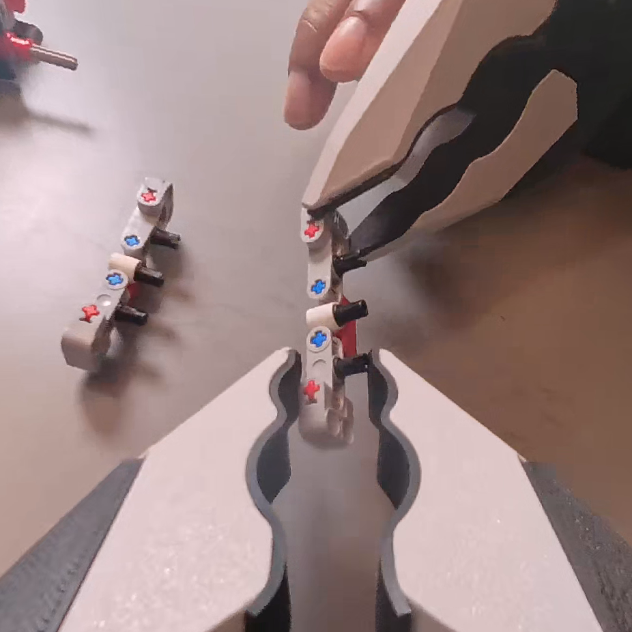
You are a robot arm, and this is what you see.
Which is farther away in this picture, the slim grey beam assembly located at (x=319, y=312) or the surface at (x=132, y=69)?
surface at (x=132, y=69)
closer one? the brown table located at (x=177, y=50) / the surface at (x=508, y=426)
surface at (x=508, y=426)
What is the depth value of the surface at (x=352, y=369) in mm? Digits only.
140
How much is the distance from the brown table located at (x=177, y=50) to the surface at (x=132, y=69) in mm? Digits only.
26
